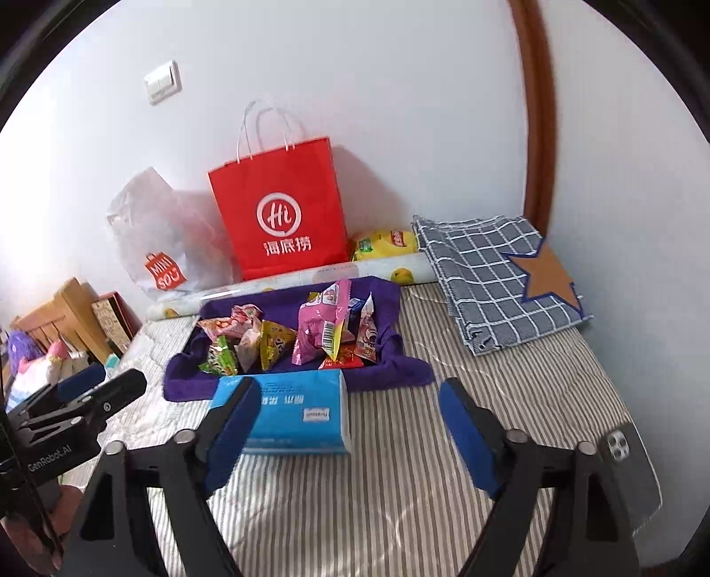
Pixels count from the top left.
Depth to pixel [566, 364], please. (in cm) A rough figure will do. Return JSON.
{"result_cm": 30}
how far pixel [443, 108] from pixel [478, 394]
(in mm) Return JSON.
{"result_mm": 529}
